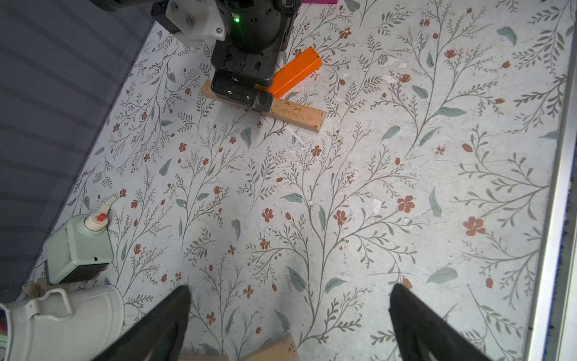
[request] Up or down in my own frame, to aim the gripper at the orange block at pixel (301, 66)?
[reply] Up.
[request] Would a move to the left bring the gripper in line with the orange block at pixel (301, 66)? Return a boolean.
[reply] False
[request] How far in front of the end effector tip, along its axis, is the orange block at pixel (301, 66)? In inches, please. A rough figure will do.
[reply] 11 in.
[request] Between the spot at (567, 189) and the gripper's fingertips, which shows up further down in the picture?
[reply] The gripper's fingertips.
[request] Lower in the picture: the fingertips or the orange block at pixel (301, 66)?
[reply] The fingertips.
